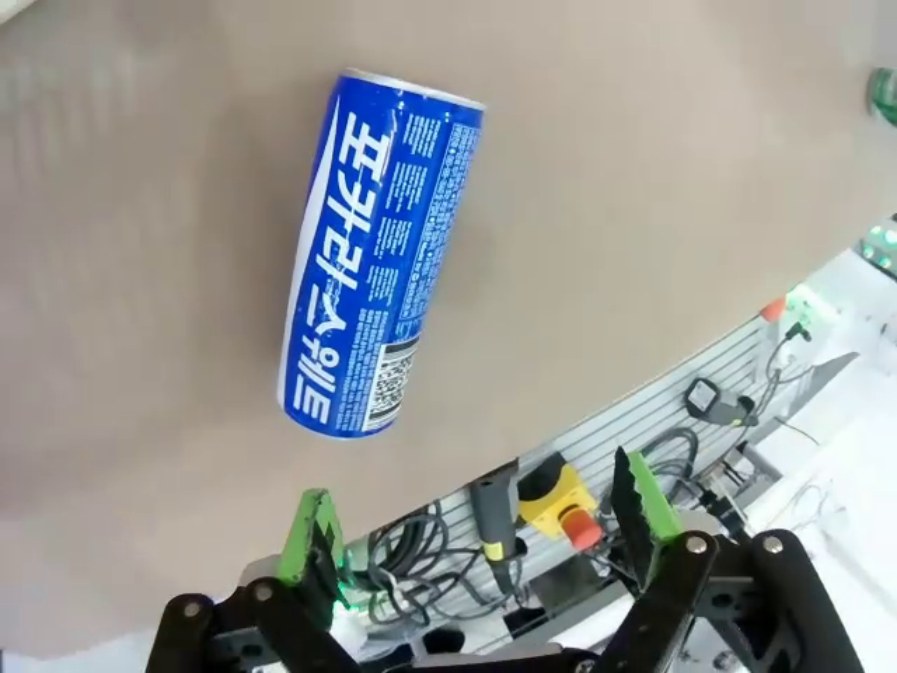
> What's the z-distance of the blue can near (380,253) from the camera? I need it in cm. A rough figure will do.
16 centimetres.
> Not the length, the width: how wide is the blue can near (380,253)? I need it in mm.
51 millimetres.
